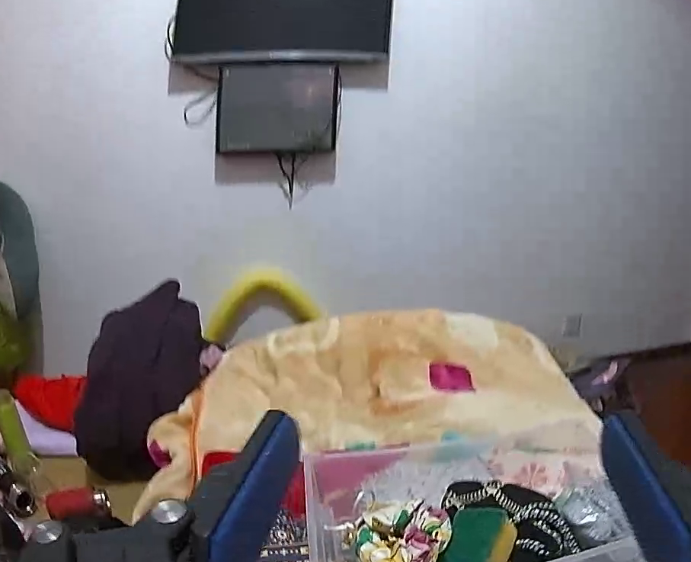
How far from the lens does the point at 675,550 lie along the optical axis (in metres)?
0.062

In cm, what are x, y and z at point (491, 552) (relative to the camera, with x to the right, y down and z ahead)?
(8.6, 17.6, 25.6)

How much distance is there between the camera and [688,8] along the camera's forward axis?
1.545 meters

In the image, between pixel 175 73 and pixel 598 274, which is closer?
pixel 175 73

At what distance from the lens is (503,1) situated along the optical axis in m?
1.493

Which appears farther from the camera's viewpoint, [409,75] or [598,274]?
[598,274]

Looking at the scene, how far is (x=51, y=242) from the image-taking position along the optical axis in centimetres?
151.3

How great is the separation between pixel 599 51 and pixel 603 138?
1.264 feet

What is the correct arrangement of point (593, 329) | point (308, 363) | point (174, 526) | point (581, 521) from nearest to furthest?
point (174, 526) < point (581, 521) < point (308, 363) < point (593, 329)

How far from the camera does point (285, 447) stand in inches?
4.53

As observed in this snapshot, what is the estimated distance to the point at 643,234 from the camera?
182.7 cm

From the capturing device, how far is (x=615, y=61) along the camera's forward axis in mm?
1594

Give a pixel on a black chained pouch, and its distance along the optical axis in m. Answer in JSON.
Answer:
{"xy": [539, 515], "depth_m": 0.301}

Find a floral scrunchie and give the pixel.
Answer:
(402,537)

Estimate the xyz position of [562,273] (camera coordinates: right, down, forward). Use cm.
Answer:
(90.6, -3.6, 181.9)

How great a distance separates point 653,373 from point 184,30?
2479 millimetres

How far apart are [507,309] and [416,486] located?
61.48 inches

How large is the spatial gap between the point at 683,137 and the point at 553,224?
0.869m

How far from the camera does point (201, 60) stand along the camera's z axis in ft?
4.537

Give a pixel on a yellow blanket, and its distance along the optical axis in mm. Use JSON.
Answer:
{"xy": [375, 389], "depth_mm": 835}
